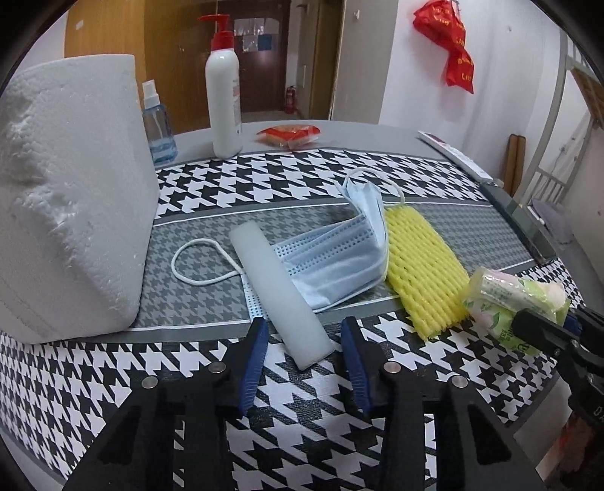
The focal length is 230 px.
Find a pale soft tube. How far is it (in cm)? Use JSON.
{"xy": [307, 342], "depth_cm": 11.5}
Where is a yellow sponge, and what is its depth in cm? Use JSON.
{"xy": [426, 275], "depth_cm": 14.8}
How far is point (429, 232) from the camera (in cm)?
17.7
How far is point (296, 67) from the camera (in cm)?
256.5
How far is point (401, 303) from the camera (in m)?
0.145
